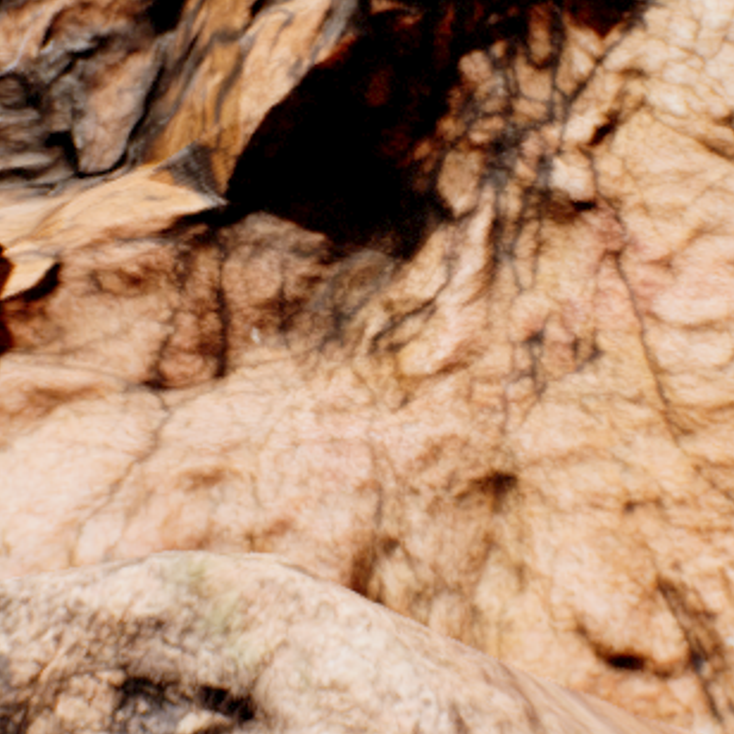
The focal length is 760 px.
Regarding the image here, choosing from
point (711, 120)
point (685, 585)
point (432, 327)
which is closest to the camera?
point (685, 585)

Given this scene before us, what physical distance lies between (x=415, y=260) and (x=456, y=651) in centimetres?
745

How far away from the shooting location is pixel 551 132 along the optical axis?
37.1 feet

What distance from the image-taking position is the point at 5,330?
836 cm

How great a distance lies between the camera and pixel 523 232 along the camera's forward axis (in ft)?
34.8

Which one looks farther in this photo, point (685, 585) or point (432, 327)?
point (432, 327)

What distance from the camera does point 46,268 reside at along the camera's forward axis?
9124 mm

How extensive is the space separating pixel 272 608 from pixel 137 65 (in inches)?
452

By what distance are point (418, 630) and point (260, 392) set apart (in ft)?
16.4

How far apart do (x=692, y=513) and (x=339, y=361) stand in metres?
4.88

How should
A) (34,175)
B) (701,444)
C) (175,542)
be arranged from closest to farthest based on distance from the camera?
(175,542) < (701,444) < (34,175)

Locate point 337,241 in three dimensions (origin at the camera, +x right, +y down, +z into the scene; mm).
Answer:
(-440, -1954, 11531)

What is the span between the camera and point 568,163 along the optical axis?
36.1ft

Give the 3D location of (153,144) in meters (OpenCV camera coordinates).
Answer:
(-3.71, -3.94, 13.09)

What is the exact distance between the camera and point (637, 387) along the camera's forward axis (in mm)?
9455

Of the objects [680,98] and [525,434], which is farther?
[680,98]

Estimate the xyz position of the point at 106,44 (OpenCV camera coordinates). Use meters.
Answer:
(-4.83, -6.03, 13.73)

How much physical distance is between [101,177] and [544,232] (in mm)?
7712

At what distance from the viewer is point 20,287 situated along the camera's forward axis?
8777mm

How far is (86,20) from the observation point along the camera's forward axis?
13.9m

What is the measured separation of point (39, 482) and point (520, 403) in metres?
5.38

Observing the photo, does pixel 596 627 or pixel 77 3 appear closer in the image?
pixel 596 627

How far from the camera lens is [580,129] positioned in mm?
11386
